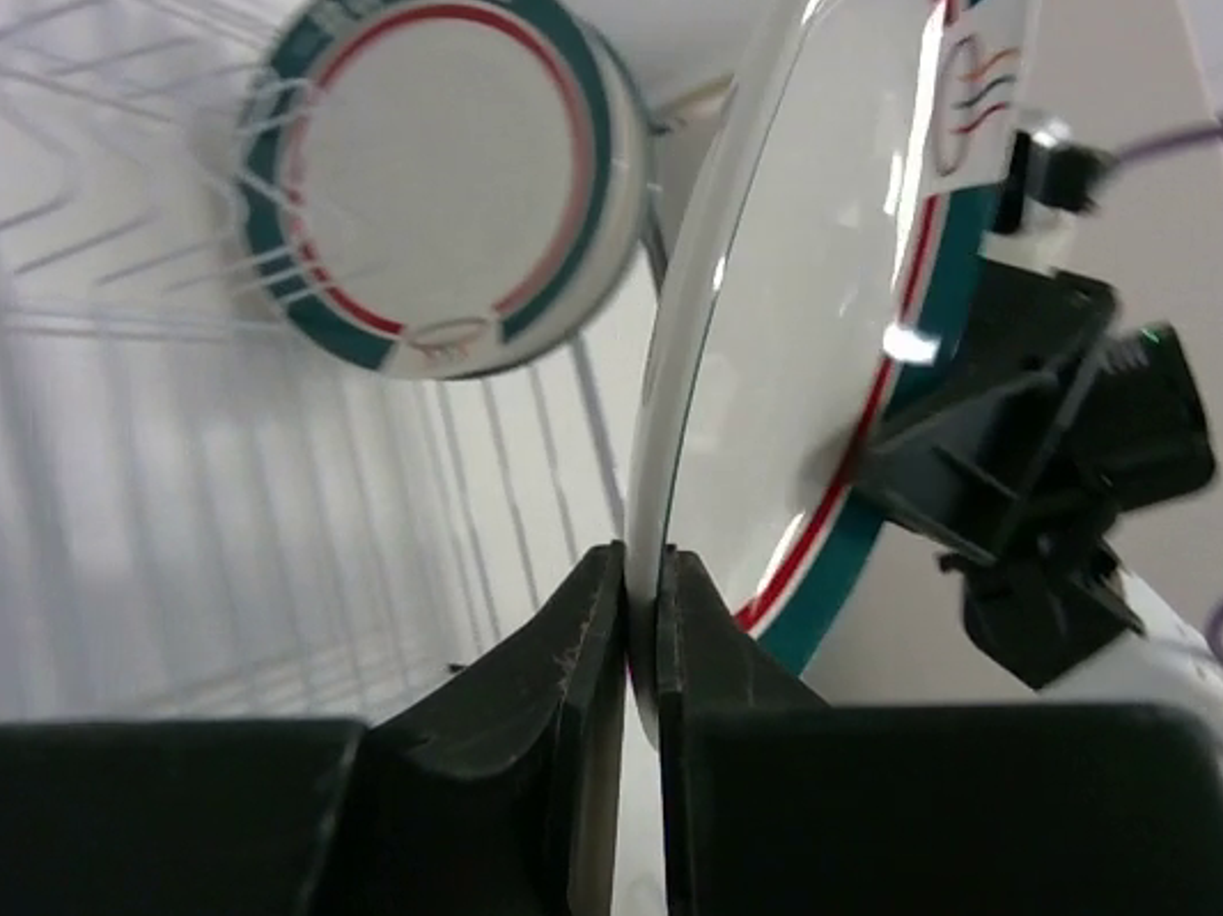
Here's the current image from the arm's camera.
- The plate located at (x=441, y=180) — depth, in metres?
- 0.452 m
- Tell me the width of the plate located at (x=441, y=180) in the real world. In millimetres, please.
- 204 mm
